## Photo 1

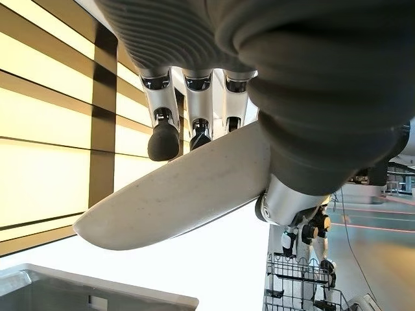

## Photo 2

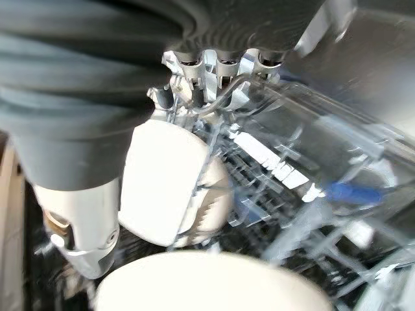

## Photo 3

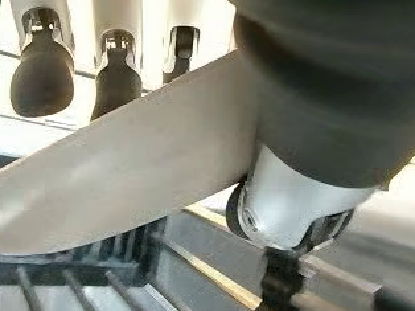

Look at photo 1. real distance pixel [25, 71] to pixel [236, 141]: 95.8 cm
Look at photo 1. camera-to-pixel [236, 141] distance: 10.4 cm
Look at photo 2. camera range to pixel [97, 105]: 4.9 cm
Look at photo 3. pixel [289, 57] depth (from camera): 6.9 cm
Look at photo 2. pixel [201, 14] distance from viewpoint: 5.4 cm
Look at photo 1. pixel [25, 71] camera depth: 70.7 cm
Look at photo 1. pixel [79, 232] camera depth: 11.0 cm
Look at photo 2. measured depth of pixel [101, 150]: 5.6 cm
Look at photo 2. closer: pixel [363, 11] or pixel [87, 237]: Pixel [87, 237]
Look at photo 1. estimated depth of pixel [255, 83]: 6.9 cm
